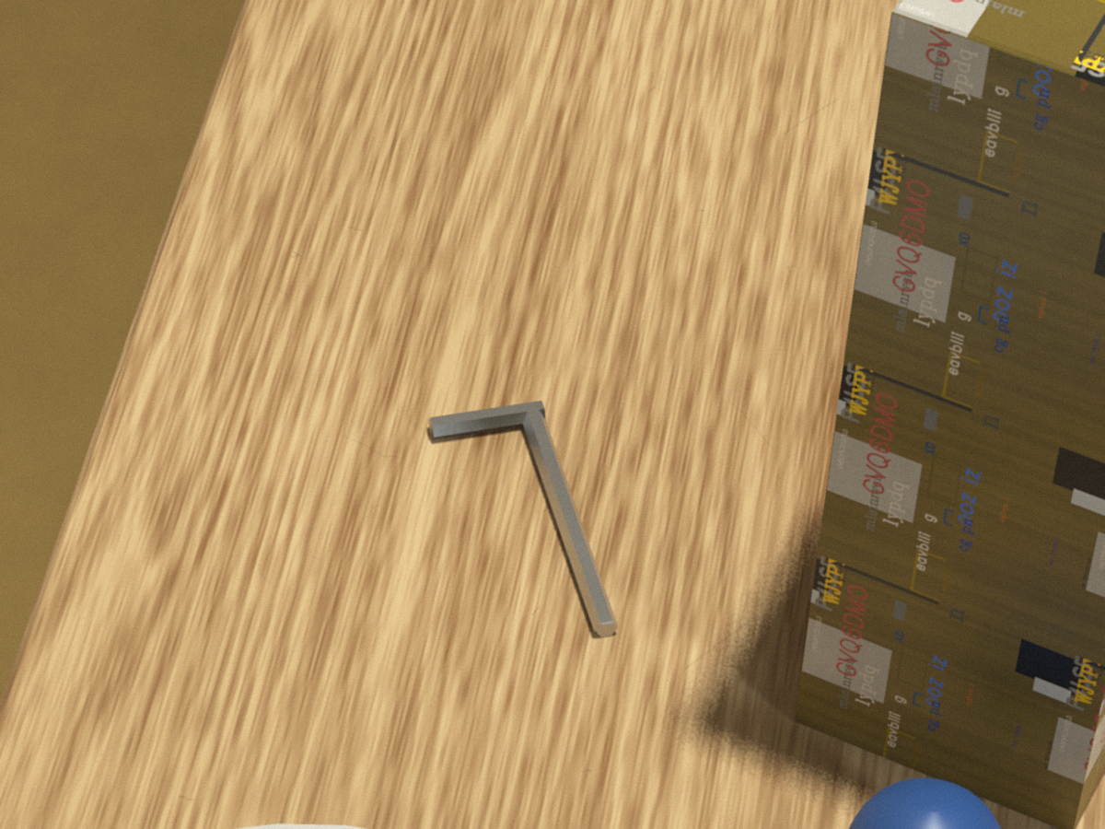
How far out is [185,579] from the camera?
893 millimetres

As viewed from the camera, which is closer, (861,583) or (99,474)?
(861,583)

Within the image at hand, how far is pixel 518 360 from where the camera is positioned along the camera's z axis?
94.9 centimetres

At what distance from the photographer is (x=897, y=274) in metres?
0.76

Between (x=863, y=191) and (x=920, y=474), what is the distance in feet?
0.69

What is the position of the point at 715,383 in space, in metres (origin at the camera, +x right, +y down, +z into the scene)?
(0.040, -0.008, 0.946)

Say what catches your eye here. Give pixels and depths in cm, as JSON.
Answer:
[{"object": "hex key", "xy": [553, 489], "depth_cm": 91.2}]

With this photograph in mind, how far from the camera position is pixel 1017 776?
84.7 centimetres

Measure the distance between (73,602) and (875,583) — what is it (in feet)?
0.63

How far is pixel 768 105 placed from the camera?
1020 millimetres

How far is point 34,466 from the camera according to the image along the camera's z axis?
1.85 metres

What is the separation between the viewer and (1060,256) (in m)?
0.74

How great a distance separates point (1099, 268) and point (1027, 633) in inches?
4.21

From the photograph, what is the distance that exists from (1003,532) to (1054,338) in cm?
5.8

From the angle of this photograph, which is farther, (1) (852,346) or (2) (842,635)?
(2) (842,635)

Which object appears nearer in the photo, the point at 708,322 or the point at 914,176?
the point at 914,176

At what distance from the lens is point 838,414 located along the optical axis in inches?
31.43

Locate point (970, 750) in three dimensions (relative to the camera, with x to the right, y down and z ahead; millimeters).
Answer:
(93, 74, 848)
